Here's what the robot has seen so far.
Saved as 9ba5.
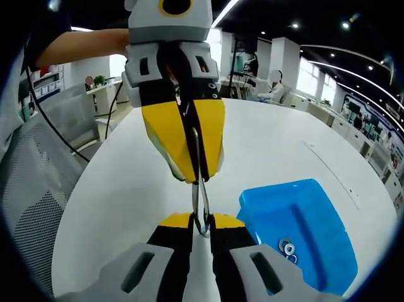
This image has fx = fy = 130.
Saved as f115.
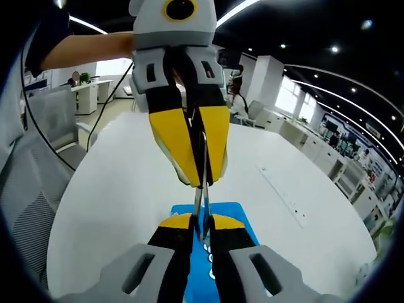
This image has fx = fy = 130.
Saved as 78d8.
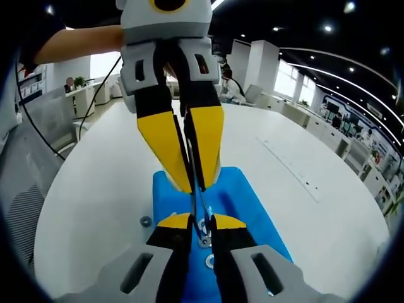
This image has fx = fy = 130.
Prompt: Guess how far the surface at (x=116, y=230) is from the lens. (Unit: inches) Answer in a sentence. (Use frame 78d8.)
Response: The camera sees the surface at (x=116, y=230) at a depth of 5.1 inches.

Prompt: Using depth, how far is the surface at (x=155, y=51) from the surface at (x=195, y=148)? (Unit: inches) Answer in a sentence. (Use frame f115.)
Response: The segment joining the surface at (x=155, y=51) and the surface at (x=195, y=148) has a length of 4.0 inches.

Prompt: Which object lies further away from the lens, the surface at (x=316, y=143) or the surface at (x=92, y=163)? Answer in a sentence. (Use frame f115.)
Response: Given the surface at (x=316, y=143) and the surface at (x=92, y=163), the farther one from the lens is the surface at (x=316, y=143).

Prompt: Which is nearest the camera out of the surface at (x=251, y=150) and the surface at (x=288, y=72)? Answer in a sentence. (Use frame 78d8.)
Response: Between the surface at (x=251, y=150) and the surface at (x=288, y=72), the one that comes first in depth is the surface at (x=251, y=150).

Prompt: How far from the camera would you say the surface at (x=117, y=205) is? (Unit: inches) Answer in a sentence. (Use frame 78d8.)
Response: The range from the camera to the surface at (x=117, y=205) is 6.4 inches.

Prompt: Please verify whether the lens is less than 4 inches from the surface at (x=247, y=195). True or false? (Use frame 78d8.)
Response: False

